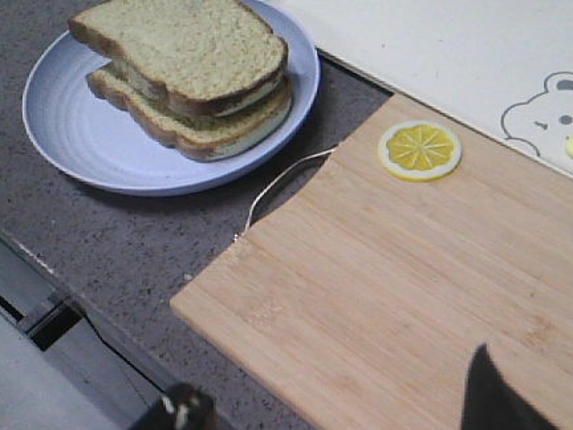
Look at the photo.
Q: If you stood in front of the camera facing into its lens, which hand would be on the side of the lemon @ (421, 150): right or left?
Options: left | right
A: left
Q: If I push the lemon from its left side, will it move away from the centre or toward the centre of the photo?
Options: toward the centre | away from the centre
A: away from the centre
